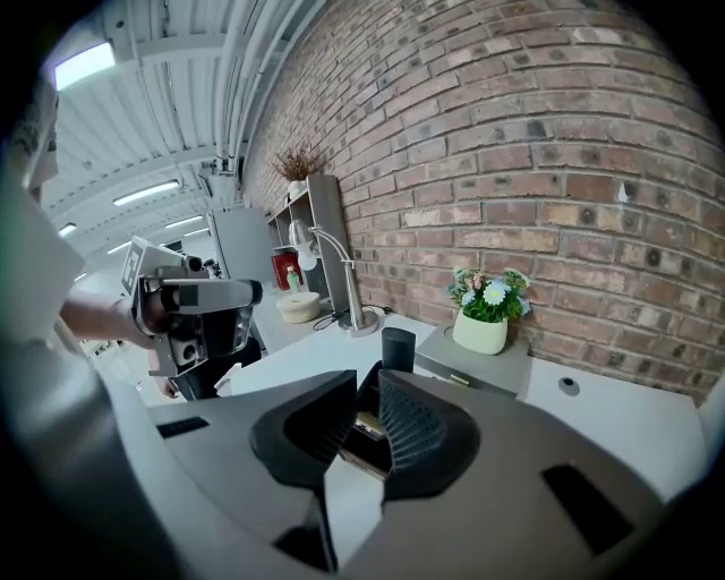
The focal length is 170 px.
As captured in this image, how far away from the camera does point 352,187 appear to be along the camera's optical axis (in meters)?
0.618

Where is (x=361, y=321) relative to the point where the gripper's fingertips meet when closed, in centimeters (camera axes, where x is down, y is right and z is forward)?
(6.5, -1.0, 49.8)

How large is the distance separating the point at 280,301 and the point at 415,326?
632 millimetres

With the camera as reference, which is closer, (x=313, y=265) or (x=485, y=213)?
(x=485, y=213)

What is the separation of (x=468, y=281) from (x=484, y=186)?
0.224 meters

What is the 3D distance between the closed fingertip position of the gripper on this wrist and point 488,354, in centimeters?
36.6

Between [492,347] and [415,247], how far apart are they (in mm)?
346

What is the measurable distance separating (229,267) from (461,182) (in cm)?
185.2

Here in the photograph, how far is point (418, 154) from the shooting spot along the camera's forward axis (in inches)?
15.40

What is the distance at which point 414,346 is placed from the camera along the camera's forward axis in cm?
23.1

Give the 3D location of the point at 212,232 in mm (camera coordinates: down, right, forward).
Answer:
(-516, -1439, 1245)

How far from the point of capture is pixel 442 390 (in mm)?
76

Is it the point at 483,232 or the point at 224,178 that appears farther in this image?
the point at 224,178

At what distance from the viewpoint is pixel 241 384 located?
39.5cm

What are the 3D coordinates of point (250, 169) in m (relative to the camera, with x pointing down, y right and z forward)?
(-1.683, -1.640, 1.875)

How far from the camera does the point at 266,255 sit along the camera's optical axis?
159.4 cm

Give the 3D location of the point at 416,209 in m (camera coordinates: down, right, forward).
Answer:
(-0.230, 0.144, 0.464)

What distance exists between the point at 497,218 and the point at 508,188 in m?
0.069

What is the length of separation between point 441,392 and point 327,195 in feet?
2.462

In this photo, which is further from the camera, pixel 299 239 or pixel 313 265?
pixel 313 265

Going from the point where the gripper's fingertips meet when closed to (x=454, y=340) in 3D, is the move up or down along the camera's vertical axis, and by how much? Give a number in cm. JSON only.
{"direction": "down", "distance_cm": 7.9}

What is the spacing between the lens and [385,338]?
234 millimetres

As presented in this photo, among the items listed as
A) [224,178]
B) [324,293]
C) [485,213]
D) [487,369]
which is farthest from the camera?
[224,178]

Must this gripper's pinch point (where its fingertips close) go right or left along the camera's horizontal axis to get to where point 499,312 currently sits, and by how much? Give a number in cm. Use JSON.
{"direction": "right", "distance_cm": 27.5}

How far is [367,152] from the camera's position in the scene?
506mm

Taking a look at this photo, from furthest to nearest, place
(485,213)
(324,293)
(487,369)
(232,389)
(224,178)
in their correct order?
(224,178)
(324,293)
(232,389)
(485,213)
(487,369)

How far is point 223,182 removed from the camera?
96.91 inches
